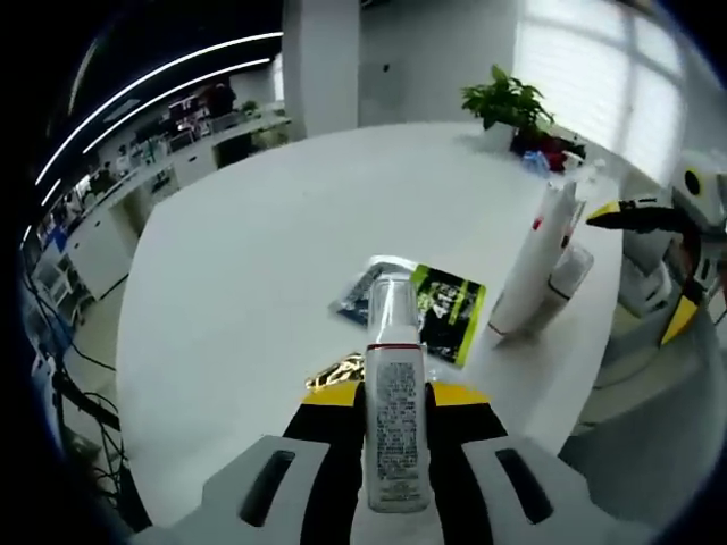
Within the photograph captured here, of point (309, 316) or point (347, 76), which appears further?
point (347, 76)

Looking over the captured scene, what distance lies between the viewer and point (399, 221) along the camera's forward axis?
394mm

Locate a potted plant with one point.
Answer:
(506,102)

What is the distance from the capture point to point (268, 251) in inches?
13.51

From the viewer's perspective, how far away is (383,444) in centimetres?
8.4

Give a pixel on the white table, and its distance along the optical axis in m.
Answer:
[261, 260], 0.330 m

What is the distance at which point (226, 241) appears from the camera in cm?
36.7

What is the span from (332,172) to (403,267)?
0.393 metres

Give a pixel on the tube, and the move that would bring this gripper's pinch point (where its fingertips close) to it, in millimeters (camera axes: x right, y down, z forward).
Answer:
(534, 260), offset (109, -65, 26)

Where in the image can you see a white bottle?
(395,438)

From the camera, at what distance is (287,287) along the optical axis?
29.2 centimetres

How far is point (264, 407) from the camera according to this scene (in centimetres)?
18.7

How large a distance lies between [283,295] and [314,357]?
0.320 ft

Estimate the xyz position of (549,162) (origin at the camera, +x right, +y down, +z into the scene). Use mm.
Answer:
(629, -454, 695)

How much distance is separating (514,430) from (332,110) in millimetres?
2948

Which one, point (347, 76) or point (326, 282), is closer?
point (326, 282)

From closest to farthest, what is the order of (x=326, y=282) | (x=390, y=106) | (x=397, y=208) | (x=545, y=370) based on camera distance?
(x=545, y=370) → (x=326, y=282) → (x=397, y=208) → (x=390, y=106)

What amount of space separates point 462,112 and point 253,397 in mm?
2792

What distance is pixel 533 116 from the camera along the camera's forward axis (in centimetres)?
68.4

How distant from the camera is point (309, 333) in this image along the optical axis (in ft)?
0.815

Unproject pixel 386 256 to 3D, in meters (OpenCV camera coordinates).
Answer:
(0.000, -0.033, 0.333)
